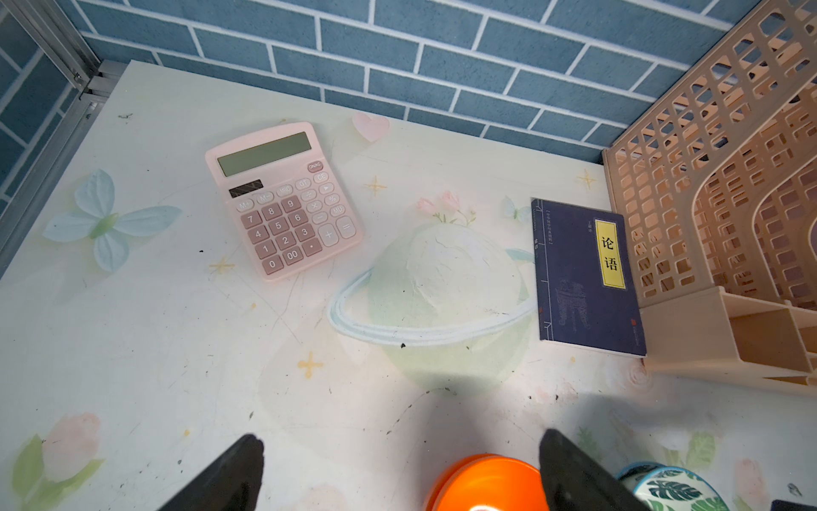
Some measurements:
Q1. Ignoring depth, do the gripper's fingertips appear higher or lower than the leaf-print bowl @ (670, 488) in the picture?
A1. higher

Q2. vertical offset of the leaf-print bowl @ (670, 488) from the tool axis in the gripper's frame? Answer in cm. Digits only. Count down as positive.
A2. 18.4

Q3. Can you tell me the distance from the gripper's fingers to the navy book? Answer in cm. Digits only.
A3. 35.4

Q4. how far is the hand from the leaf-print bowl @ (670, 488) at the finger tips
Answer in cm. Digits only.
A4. 31.4

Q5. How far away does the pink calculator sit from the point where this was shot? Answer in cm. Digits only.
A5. 30.7

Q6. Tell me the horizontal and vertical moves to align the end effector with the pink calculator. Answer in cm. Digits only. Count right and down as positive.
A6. -11.7, -0.4

